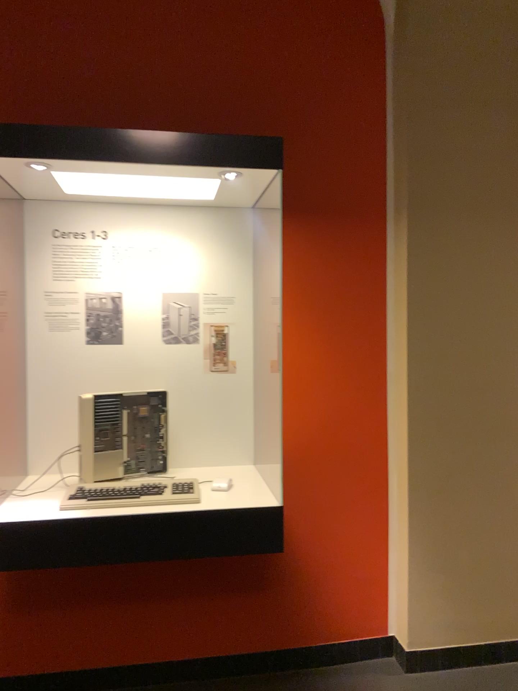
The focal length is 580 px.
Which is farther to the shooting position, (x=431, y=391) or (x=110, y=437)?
(x=431, y=391)

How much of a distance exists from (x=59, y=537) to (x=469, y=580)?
1.75 m

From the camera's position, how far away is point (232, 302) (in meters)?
1.84

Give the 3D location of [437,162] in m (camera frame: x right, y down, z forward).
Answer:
(0.76, -0.75, 2.44)

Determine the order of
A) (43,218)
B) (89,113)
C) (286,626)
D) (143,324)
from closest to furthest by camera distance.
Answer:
(143,324)
(43,218)
(89,113)
(286,626)

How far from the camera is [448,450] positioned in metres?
2.46

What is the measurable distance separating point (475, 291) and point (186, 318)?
135 cm

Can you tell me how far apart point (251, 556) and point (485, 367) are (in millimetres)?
1273

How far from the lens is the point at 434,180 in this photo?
244 centimetres

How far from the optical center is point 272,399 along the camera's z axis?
236 cm

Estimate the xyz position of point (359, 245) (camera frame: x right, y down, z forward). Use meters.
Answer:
(0.44, -0.40, 2.53)

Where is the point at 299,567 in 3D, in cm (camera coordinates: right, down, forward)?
(18, 99, 248)

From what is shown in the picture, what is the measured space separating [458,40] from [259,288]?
1.53 meters

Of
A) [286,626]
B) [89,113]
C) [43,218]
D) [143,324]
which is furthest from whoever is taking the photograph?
[286,626]

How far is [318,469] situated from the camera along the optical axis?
2490mm

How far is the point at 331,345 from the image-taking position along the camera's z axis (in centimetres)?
250

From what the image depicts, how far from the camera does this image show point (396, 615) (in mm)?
2512

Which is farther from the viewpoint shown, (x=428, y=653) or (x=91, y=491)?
(x=428, y=653)

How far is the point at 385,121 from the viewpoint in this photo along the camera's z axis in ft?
8.35

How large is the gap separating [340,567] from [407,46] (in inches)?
89.4

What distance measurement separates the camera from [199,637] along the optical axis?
2.42 meters

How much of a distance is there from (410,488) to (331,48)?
1.92 meters

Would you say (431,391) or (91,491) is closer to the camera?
(91,491)
